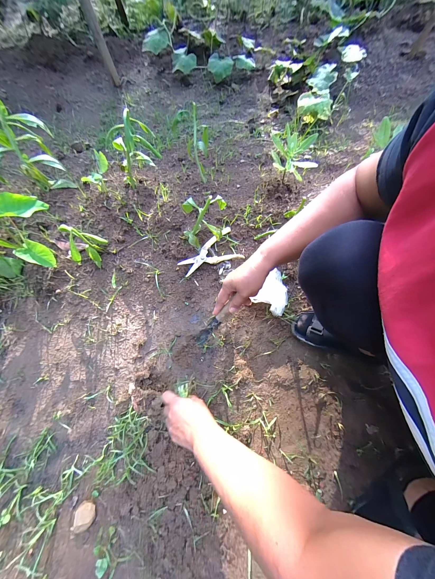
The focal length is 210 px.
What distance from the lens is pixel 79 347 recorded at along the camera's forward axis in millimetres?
560

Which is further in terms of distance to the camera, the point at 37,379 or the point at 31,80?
the point at 31,80

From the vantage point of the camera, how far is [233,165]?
825 millimetres

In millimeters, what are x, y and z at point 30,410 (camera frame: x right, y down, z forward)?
(-463, 300, 513)

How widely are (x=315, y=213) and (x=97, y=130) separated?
115.1cm

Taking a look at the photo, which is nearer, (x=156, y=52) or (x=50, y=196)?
(x=50, y=196)

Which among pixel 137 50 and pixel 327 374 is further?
pixel 137 50

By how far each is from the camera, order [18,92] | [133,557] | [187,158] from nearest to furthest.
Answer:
[133,557], [187,158], [18,92]

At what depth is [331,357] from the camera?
550 mm

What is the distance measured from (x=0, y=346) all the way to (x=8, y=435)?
224 millimetres

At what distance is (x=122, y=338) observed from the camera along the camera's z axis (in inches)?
22.14

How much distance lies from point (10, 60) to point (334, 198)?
1908 mm

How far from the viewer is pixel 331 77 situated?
2.830 ft

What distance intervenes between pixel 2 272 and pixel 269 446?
0.856 meters

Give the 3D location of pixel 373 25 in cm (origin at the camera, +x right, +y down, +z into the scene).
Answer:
(87.7, -148.5, 116.0)

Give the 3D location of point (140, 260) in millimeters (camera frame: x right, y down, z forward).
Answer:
(-229, -85, 616)

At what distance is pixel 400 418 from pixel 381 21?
199.4 cm

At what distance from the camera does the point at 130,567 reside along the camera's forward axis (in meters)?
0.418

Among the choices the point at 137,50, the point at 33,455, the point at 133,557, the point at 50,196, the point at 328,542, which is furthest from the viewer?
the point at 137,50

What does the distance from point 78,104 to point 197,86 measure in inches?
24.47

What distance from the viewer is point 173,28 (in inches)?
43.13

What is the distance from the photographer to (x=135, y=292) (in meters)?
0.606

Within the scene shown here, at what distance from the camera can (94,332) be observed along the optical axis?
22.43 inches
